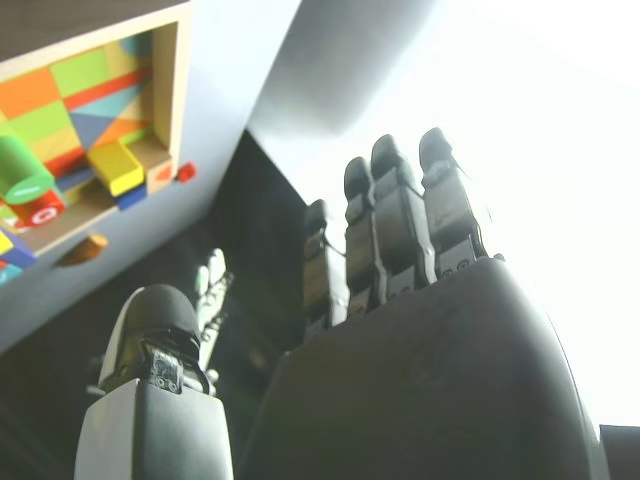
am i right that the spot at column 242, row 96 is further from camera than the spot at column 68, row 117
Yep.
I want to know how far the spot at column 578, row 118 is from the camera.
35.2 centimetres.
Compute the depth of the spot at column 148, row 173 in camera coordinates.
29.2 centimetres.
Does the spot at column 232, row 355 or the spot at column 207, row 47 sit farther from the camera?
The spot at column 232, row 355.
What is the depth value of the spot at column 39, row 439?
64.2 centimetres.
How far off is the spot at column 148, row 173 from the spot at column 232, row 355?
58.0 centimetres.
